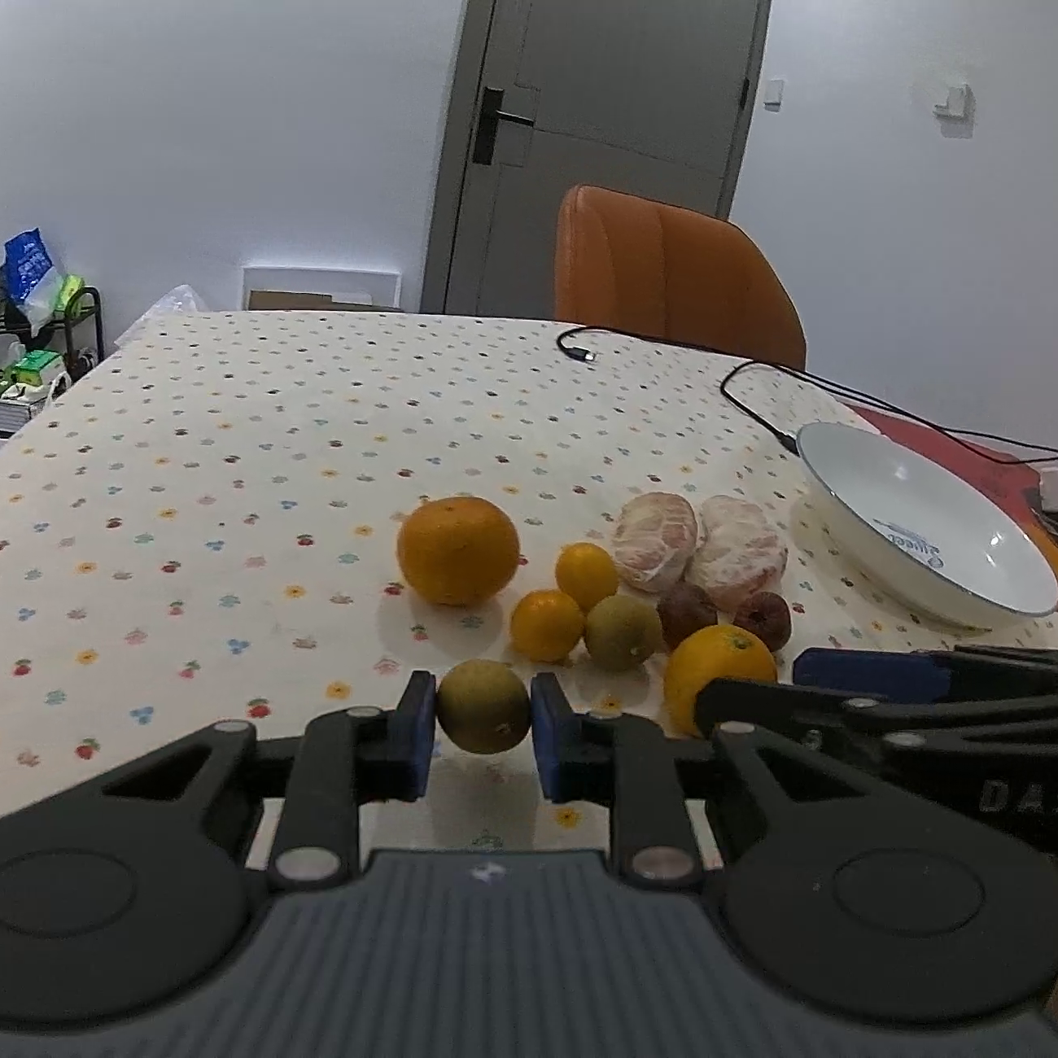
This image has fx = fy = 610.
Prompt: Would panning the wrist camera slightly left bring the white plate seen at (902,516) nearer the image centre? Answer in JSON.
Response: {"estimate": "no"}

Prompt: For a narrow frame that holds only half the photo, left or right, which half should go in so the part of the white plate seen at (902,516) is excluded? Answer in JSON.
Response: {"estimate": "left"}

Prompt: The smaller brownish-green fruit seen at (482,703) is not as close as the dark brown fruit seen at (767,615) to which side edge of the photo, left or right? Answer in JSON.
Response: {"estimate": "right"}

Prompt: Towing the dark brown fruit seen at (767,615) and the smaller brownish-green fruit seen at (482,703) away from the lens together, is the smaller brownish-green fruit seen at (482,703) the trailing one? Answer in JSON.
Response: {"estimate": "yes"}

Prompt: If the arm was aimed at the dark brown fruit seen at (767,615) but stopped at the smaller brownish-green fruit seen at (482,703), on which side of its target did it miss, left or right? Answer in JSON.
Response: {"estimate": "left"}

